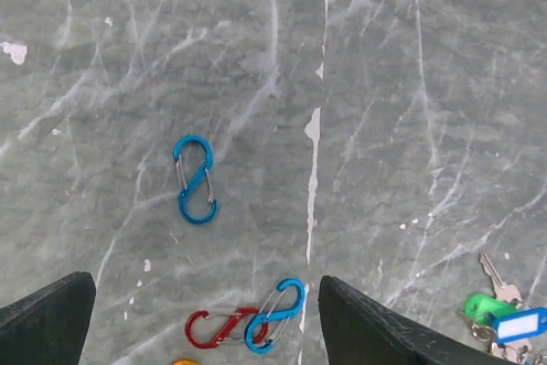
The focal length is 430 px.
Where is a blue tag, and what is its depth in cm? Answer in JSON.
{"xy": [525, 324], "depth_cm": 30.4}
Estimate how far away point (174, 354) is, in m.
0.253
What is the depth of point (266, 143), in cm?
26.7
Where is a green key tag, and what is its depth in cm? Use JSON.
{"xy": [479, 306], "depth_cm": 30.6}
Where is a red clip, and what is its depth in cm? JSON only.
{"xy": [243, 311], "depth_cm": 25.9}
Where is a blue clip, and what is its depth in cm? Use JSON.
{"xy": [190, 186], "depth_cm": 25.1}
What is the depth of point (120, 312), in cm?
24.5
